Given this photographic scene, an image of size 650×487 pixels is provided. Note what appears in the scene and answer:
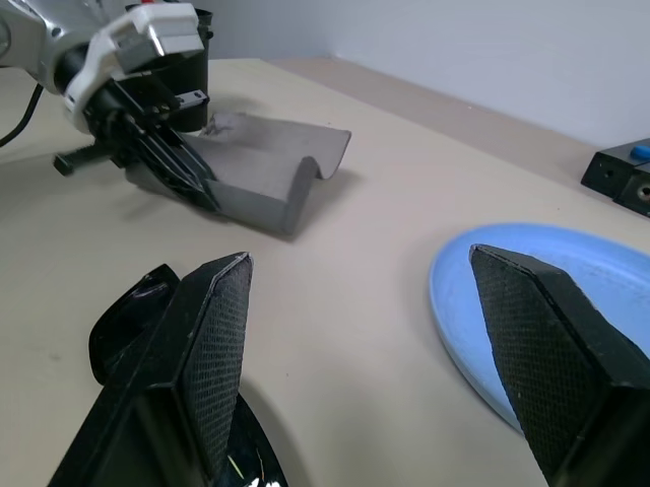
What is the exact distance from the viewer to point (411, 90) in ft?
2.347

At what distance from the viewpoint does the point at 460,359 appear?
0.637 ft

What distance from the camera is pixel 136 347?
63mm

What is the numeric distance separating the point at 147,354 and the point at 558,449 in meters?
0.068

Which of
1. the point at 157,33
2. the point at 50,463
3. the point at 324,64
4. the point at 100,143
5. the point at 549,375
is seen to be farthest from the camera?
the point at 324,64

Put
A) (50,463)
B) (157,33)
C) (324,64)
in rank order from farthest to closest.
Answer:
(324,64)
(157,33)
(50,463)

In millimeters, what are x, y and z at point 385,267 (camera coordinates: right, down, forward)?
(45, 17, 277)

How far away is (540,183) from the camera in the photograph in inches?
17.06

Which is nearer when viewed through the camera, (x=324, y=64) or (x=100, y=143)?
(x=100, y=143)

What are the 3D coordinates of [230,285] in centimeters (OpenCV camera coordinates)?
(-1.9, 0.9, 8.4)

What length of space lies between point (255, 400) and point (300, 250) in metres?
0.120

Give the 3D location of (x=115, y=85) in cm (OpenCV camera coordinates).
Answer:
(-14.2, -10.9, 27.7)

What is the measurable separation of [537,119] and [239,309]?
669 mm

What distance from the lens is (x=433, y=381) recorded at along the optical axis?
0.204 metres

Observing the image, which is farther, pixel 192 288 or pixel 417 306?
pixel 417 306

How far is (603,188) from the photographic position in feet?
1.409

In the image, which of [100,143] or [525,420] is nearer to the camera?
[525,420]

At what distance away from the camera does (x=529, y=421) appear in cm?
7.4

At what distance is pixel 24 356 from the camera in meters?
0.194

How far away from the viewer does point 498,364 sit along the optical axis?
8.8cm

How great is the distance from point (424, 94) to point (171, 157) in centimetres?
54.4

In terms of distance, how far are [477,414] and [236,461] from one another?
11.3 centimetres

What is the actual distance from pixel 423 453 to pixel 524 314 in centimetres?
12.3
